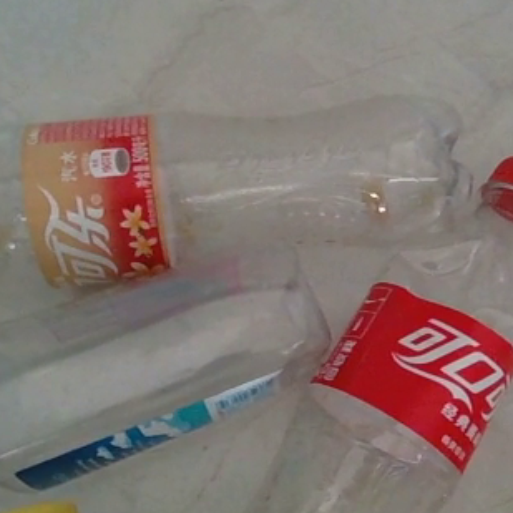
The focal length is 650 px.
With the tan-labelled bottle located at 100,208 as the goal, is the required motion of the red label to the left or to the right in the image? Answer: left
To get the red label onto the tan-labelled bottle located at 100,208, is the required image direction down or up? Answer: up
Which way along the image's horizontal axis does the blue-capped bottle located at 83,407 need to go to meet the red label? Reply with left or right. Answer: right
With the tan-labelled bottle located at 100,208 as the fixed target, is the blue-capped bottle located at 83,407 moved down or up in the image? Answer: up
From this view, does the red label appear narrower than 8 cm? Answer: yes
